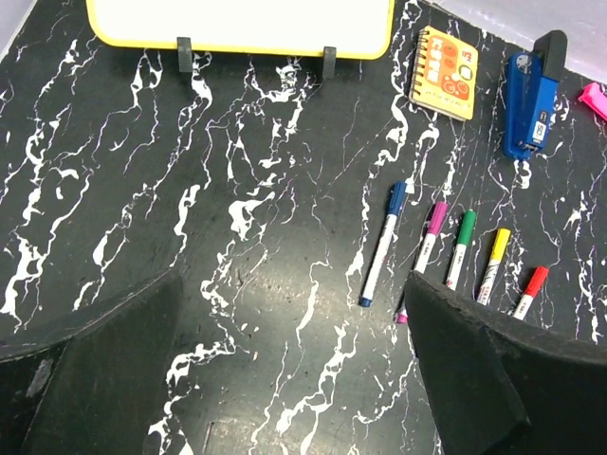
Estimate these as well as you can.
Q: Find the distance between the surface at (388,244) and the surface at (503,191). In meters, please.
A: 0.169m
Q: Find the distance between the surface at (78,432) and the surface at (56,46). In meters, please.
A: 0.403m
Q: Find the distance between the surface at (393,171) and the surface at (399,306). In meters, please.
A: 0.147m
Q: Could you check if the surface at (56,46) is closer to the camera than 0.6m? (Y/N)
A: Y
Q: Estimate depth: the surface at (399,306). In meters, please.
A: 0.380m
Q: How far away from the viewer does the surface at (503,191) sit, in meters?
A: 0.437m
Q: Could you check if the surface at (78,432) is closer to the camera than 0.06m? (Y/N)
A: N
